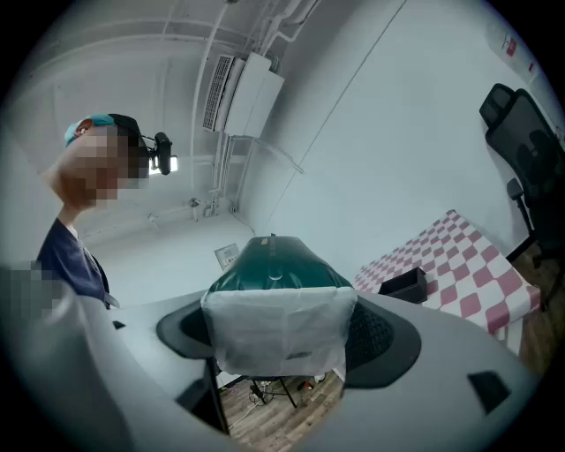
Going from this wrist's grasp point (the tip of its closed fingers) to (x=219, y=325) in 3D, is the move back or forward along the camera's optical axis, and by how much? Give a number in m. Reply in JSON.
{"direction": "back", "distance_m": 0.038}

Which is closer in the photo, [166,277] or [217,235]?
[166,277]

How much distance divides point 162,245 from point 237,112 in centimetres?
239.3

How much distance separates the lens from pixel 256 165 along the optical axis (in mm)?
2127

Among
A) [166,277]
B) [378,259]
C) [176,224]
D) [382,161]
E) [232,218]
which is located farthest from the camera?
[232,218]

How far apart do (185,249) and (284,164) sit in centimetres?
217.0

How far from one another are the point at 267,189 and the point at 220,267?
1.576 metres

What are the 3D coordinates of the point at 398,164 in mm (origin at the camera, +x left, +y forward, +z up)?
(-935, 816, 473)

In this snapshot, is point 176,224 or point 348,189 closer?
point 348,189

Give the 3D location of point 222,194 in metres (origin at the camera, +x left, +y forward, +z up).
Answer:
(1.162, 2.424, 0.557)

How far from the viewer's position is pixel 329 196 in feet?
4.518

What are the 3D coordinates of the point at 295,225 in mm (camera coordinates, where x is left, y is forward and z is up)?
(-187, 1872, -30)

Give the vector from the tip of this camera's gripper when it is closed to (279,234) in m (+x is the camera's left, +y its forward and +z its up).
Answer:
(0.037, 2.086, -0.129)

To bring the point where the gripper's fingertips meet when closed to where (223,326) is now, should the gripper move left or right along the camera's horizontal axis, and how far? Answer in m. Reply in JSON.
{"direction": "left", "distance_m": 0.030}

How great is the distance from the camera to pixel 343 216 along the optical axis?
4.334ft

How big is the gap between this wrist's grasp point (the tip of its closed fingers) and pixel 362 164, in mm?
1323

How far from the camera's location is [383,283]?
534mm

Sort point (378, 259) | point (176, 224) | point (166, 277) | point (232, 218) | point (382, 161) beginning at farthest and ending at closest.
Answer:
point (232, 218), point (176, 224), point (166, 277), point (378, 259), point (382, 161)

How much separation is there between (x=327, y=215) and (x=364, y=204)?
0.434 meters

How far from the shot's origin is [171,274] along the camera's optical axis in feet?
5.662

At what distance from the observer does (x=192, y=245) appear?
7.021ft

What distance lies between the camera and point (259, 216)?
2.480 m

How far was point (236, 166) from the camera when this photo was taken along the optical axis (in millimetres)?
2225

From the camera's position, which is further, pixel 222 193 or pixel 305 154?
pixel 222 193

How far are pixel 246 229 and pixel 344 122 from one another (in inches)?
98.18

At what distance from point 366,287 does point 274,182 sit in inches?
67.91

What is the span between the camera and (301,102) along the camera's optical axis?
48.41 inches
